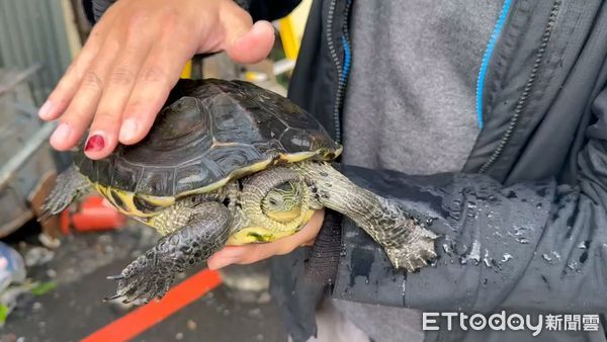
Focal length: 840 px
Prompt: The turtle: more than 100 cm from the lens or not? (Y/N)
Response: N.

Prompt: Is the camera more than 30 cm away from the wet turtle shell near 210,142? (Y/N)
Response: Y.

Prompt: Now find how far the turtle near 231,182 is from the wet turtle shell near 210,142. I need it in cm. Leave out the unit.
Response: 3.5

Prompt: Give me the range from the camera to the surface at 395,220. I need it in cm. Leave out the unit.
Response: 57.4

